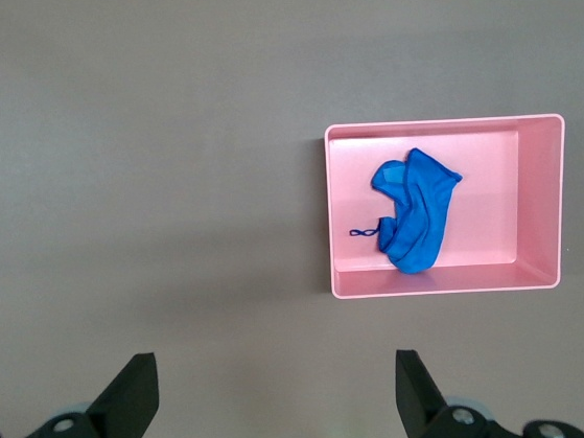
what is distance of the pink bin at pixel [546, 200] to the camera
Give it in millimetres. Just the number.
564
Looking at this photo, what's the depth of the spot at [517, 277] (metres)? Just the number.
0.592
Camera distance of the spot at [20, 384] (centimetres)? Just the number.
71.7
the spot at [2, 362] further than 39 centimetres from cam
Yes.
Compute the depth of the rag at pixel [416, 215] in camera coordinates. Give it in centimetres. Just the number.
61.7
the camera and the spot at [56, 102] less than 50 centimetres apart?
No.
